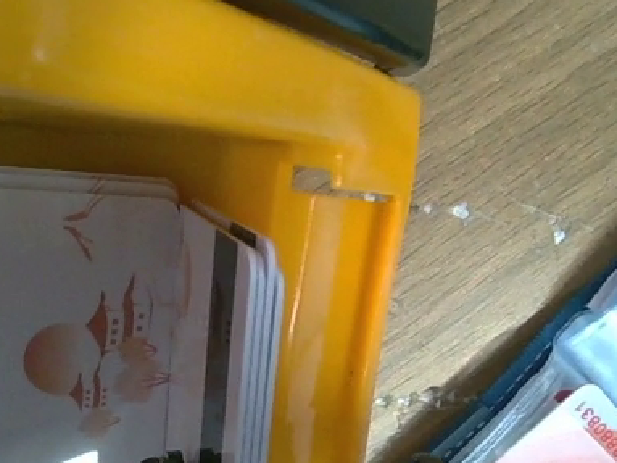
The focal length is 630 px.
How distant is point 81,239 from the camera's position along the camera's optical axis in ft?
0.334

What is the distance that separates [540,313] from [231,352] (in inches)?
3.09

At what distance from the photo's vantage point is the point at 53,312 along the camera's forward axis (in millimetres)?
101

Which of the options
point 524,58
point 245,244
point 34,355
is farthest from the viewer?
point 524,58

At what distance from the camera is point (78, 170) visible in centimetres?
10.8

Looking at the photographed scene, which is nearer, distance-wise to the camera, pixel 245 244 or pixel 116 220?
pixel 245 244

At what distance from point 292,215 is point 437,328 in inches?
2.37

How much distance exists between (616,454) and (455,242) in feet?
0.174

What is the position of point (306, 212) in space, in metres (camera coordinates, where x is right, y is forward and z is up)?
(0.000, 0.081, 0.002)

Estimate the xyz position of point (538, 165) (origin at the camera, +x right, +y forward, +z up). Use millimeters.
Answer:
(46, 127, 13)

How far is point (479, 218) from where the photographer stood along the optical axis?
0.417 ft

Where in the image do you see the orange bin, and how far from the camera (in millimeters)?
(337, 278), 85 millimeters

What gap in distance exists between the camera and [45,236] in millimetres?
100

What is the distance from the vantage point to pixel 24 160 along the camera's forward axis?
0.106 metres

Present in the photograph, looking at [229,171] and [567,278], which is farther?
[567,278]

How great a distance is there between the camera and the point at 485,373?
0.434ft

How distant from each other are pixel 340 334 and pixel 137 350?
0.126 feet

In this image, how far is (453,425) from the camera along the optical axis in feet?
0.430
